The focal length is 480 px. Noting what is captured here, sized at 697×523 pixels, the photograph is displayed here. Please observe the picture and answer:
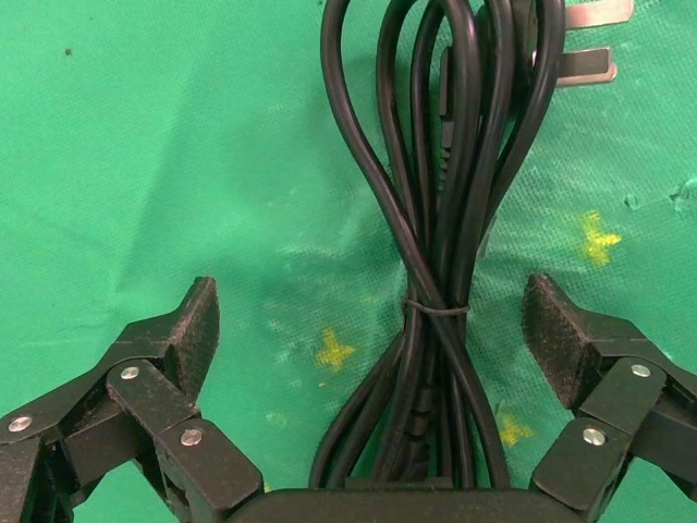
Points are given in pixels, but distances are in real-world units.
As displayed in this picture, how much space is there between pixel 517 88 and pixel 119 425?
12.3cm

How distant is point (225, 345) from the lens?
0.550 ft

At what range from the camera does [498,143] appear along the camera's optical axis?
0.384 feet

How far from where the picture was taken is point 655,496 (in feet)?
0.48

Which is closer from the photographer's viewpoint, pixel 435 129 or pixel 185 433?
pixel 185 433

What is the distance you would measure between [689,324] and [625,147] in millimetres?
56

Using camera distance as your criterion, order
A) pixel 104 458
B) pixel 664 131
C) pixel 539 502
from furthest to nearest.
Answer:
pixel 664 131
pixel 104 458
pixel 539 502

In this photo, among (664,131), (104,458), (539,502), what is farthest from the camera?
(664,131)

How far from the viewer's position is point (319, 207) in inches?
5.98

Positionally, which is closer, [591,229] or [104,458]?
[104,458]

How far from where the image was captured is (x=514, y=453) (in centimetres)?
15.4

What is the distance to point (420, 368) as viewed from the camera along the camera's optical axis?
0.14m

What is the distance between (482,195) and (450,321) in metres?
0.04

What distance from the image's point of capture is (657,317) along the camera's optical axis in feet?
0.47

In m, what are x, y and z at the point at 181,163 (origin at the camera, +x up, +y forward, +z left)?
(0.034, 0.163, 0.058)

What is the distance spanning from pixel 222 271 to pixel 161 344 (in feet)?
0.16

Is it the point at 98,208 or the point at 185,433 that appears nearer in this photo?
the point at 185,433

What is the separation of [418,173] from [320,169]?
0.03 metres

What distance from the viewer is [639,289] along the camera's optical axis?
0.14 meters

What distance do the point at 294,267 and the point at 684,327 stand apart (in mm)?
120

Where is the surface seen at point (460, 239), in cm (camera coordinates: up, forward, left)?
(0.6, 12.5, -2.9)

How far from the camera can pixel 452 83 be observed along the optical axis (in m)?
0.12

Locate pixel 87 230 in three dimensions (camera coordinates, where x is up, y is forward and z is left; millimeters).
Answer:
(11, 173, 97)
